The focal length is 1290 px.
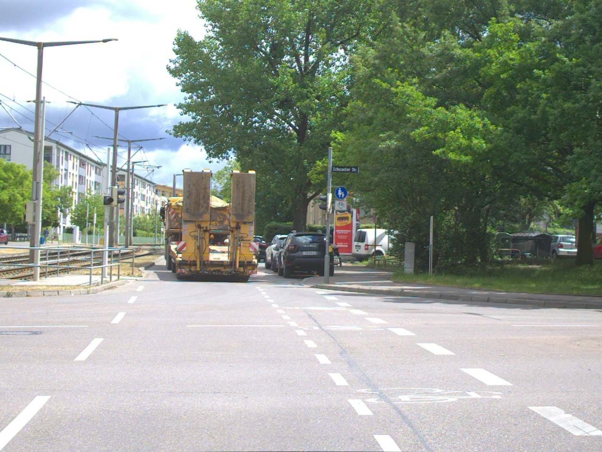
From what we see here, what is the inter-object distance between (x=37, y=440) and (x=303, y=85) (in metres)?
67.1

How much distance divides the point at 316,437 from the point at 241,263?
3085 cm

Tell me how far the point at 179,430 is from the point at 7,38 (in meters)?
49.4

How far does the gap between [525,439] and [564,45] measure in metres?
30.1

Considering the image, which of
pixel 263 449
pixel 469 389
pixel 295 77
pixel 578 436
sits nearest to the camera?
pixel 263 449

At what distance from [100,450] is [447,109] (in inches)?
1434

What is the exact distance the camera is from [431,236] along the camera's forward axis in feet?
141

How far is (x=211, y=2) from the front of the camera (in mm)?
78227

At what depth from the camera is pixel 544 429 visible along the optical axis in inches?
387

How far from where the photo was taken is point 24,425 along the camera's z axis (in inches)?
376

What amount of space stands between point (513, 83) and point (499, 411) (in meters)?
29.3

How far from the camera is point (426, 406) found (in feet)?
35.9

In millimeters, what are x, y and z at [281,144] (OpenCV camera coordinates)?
(-1129, -4828, 77063)

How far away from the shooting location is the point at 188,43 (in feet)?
262

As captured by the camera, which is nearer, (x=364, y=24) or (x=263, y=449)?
(x=263, y=449)

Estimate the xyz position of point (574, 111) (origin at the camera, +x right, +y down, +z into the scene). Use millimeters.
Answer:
(7455, -3099, 35135)

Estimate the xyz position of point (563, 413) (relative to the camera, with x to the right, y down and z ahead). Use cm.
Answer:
(214, 152, 1057)

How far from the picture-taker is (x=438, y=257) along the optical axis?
44177mm

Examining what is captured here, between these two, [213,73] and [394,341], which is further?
[213,73]

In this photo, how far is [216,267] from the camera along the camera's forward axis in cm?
4008

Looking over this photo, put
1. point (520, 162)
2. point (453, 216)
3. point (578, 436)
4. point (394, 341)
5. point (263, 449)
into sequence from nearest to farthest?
point (263, 449)
point (578, 436)
point (394, 341)
point (520, 162)
point (453, 216)

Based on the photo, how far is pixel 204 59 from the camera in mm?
79540

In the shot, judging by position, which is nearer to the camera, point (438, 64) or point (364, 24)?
point (438, 64)
